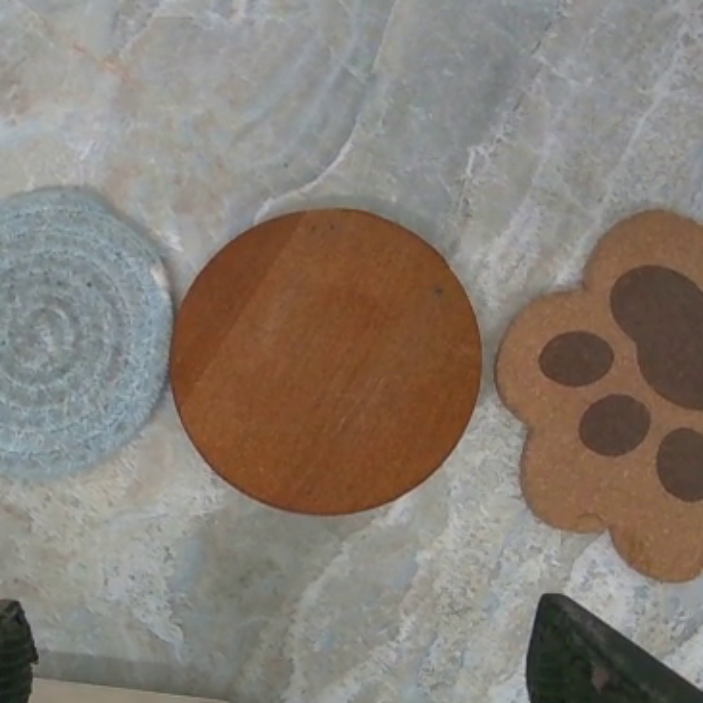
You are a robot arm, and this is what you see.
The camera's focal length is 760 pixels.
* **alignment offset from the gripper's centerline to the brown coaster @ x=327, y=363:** 1.8 centimetres to the right; 4.2 centimetres down
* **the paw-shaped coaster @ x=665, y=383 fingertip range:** 21.4 centimetres
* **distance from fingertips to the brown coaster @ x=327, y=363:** 17.3 centimetres
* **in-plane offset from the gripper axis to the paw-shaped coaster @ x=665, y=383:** 13.4 centimetres to the right; 4.6 centimetres down
